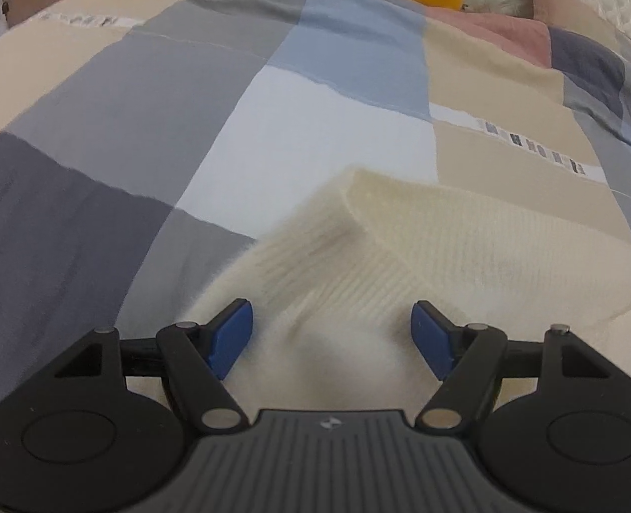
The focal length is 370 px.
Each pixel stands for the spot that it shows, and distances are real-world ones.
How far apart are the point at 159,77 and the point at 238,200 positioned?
0.156 metres

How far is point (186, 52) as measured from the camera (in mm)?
302

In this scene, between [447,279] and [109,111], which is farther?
[109,111]

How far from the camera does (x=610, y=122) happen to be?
0.441m

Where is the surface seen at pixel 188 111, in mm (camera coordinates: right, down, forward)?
(-95, -105, 252)

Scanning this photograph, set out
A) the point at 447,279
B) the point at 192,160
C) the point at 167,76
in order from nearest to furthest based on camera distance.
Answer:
the point at 447,279
the point at 192,160
the point at 167,76

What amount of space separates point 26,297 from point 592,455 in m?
0.218

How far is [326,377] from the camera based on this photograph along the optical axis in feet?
0.486

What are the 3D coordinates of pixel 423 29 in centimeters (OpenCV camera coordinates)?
(14.2, -29.8, 41.8)

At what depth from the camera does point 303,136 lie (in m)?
0.262

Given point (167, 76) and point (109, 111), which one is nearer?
point (109, 111)

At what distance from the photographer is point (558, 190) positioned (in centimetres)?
29.9

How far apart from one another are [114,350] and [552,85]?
601 millimetres

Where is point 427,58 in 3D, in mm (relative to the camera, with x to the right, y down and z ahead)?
(134, -236, 394)

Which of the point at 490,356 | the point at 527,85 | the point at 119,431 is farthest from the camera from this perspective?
the point at 527,85

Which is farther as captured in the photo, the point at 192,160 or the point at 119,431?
the point at 192,160

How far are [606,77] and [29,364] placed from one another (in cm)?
79.3

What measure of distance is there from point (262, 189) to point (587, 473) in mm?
211

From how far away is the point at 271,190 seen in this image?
22.4 cm

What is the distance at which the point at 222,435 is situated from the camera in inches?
2.33

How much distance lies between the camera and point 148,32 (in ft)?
1.045

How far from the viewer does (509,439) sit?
53 mm

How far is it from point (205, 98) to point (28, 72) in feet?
0.643
